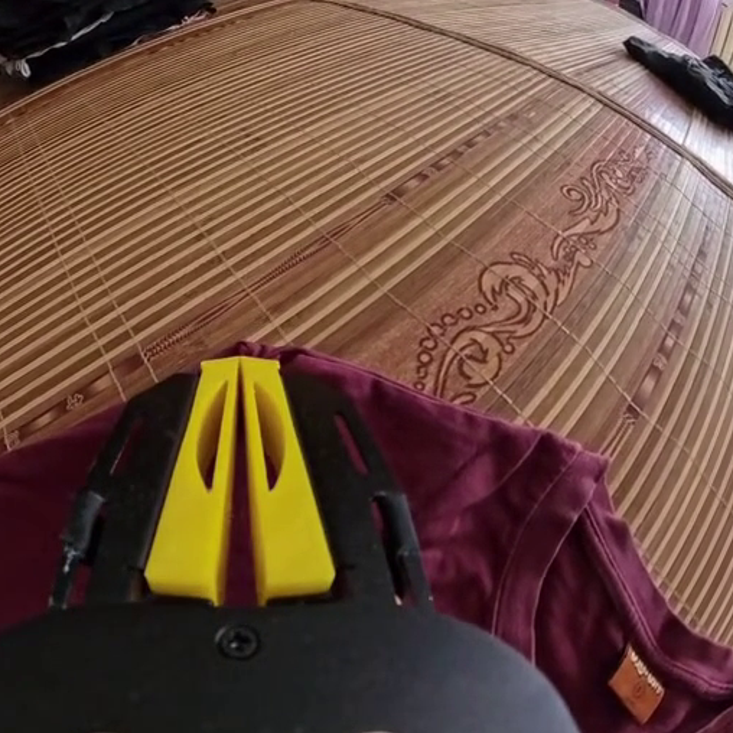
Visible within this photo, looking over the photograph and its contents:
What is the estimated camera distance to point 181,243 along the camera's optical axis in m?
0.277

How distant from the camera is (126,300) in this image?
0.814 feet

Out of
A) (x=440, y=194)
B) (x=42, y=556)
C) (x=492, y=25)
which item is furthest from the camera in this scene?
(x=492, y=25)

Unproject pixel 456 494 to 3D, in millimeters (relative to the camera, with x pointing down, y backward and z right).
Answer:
(65, -208, 49)

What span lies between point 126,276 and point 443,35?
615mm

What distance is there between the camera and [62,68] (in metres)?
0.438

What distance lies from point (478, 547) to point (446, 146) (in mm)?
338

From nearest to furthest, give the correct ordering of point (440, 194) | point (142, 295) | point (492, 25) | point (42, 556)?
point (42, 556) < point (142, 295) < point (440, 194) < point (492, 25)

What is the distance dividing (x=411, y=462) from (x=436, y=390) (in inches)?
1.89

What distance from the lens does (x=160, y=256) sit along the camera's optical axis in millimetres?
270

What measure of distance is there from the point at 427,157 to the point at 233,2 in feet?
2.387

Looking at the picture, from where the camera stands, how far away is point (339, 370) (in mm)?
229

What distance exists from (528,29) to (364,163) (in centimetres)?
63.9

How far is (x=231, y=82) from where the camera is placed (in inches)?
16.08

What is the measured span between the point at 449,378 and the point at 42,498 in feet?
0.817

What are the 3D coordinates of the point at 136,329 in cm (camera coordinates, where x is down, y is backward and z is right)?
(-2.3, -24.0, -15.3)

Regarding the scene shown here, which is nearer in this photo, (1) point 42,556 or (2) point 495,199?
(1) point 42,556

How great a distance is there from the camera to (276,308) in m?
0.259

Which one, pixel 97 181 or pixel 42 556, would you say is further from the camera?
pixel 97 181

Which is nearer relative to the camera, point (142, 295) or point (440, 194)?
point (142, 295)

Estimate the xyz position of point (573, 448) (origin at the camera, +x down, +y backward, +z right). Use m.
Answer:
(0.045, -0.214, 0.116)

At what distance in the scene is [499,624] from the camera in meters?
0.177

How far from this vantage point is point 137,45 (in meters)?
0.494
